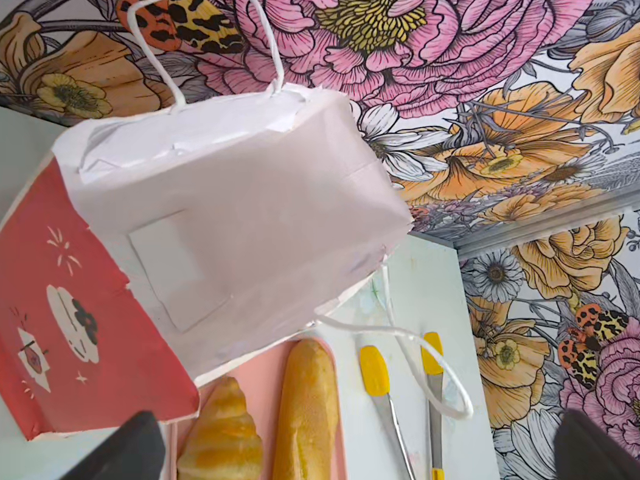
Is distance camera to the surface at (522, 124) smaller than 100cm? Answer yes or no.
Yes.
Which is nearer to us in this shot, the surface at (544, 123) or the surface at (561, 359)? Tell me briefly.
Closer: the surface at (544, 123)
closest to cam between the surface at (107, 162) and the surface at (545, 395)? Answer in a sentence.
The surface at (107, 162) sits closer.
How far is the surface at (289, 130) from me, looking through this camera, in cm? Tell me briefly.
Close to 31.2cm.
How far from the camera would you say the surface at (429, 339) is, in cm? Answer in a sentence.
The camera is 75.1cm from the surface at (429, 339).
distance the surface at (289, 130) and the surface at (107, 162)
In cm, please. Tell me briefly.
~13.9cm
